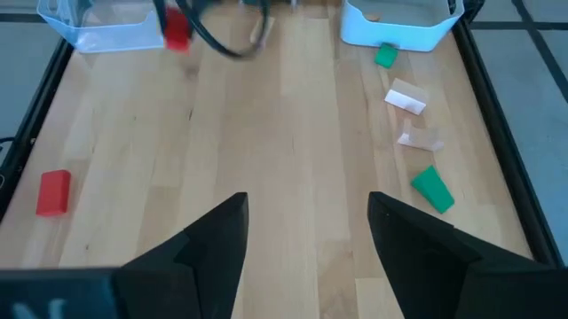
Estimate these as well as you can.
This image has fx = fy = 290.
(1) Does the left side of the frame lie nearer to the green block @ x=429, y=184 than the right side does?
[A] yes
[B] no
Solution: B
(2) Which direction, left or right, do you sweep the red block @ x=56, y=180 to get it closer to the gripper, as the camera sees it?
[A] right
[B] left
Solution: A
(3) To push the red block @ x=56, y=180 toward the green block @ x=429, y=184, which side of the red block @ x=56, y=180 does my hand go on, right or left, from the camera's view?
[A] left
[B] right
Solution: A
